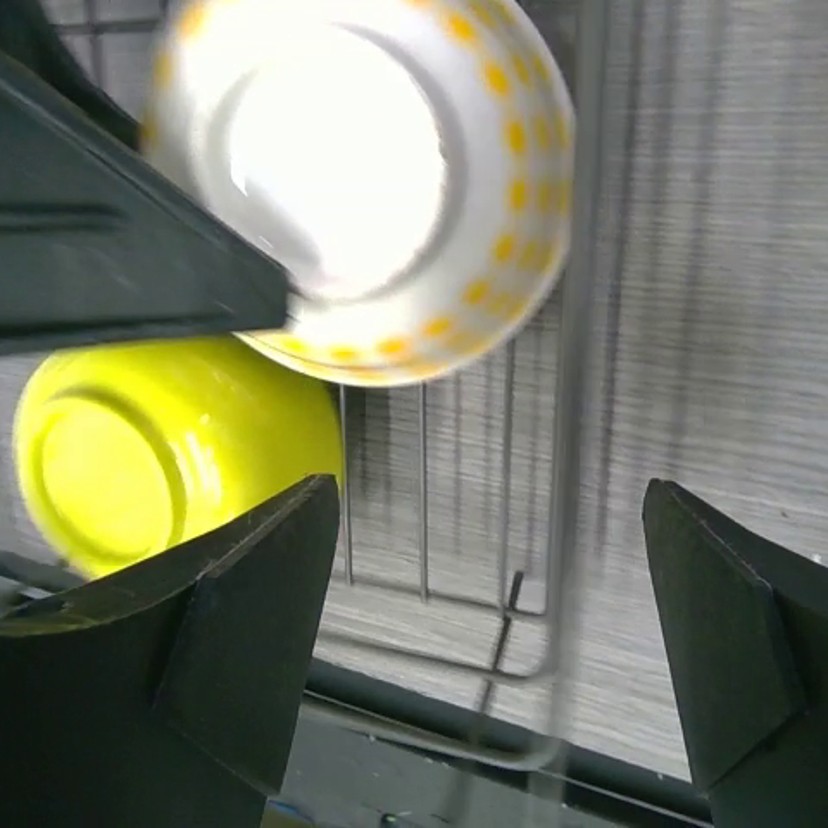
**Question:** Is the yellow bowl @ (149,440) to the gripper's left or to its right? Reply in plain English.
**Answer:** Looks like left.

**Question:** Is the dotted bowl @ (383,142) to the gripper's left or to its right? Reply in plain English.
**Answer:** Looks like left.

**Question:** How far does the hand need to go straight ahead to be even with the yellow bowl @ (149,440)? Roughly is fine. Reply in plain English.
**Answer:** Still 4cm.

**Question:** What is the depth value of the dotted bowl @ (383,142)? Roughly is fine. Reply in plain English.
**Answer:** Somewhere near 14cm.

